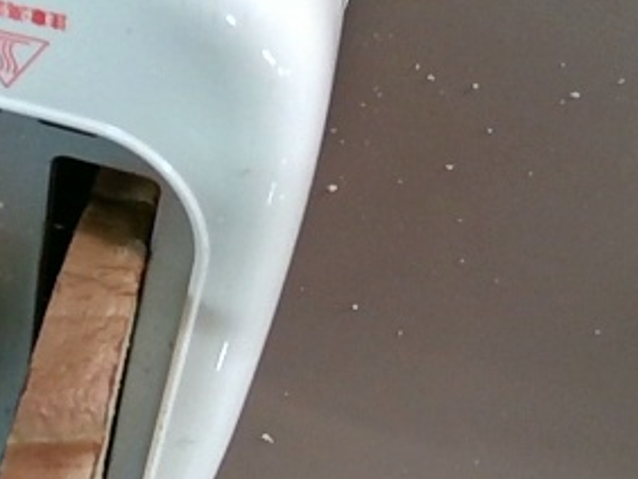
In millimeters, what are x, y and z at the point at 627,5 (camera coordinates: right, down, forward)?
(107, -83, 325)

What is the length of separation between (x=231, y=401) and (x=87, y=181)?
0.07 meters

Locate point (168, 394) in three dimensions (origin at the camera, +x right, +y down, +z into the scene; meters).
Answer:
(-0.038, 0.039, 0.220)

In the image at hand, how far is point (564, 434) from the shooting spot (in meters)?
0.45

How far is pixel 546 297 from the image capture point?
401 mm

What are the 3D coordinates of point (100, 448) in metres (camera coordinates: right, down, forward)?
(-0.044, 0.043, 0.174)

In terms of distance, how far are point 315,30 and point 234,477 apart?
1.174 ft

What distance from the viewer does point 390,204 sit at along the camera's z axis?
0.38 meters

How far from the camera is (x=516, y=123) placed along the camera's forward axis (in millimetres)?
354

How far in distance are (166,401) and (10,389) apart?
0.05 metres

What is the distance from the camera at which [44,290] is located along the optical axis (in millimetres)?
212

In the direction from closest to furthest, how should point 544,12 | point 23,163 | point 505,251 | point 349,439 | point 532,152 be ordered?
point 23,163 → point 544,12 → point 532,152 → point 505,251 → point 349,439

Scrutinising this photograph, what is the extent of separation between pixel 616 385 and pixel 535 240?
0.301ft

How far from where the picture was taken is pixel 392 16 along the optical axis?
0.33 metres

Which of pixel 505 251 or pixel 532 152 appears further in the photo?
pixel 505 251

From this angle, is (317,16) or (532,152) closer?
(317,16)

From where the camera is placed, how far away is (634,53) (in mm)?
335

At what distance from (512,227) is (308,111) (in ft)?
0.71

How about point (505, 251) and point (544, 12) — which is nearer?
point (544, 12)

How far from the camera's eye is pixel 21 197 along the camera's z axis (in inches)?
7.64

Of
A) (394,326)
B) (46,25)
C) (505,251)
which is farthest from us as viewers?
(394,326)

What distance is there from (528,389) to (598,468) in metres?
0.06

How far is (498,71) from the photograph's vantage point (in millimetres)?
341
